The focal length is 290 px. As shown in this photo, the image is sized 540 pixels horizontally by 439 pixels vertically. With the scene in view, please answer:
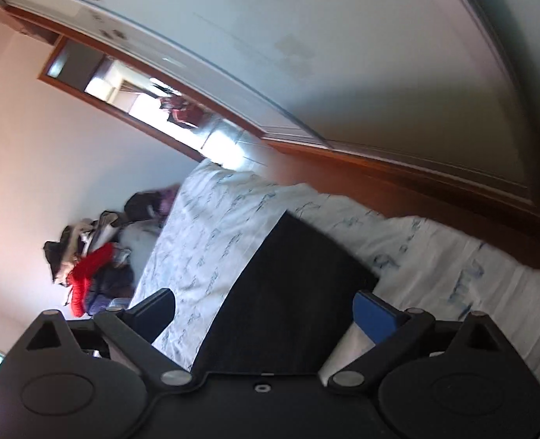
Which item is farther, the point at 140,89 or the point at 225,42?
the point at 140,89

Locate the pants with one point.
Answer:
(289,287)

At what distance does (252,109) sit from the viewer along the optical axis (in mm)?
1172

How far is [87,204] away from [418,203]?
263.8 cm

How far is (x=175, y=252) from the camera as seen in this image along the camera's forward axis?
20.98 inches

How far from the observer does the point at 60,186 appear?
220.7 centimetres

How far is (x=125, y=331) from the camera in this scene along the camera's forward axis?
7.1cm

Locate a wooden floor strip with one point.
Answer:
(437,193)

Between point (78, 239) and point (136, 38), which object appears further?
point (78, 239)

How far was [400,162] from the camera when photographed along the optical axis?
674 millimetres

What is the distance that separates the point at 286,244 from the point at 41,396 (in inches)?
7.97

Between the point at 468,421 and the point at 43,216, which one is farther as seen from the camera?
the point at 43,216

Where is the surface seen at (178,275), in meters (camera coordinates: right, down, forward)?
(-0.150, 0.091, 0.458)

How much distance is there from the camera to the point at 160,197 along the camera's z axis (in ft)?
7.890

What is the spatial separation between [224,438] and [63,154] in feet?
9.484

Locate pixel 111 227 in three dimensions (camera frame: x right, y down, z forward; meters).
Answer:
(-1.299, 0.059, 2.171)

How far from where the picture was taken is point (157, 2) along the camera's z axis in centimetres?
49.2

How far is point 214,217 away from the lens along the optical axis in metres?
0.413

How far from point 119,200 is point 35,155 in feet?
3.259
